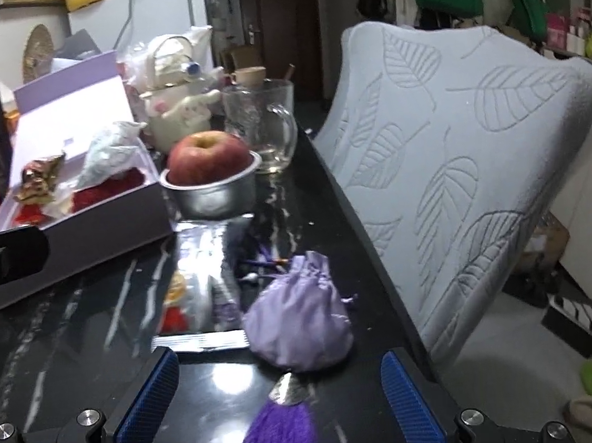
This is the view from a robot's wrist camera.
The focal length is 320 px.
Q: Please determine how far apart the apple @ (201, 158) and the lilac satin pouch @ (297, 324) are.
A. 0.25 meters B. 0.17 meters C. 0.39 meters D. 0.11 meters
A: B. 0.17 meters
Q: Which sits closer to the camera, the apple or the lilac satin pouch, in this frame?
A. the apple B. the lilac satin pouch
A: B. the lilac satin pouch
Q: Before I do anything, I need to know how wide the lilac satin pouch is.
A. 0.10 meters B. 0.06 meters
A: B. 0.06 meters
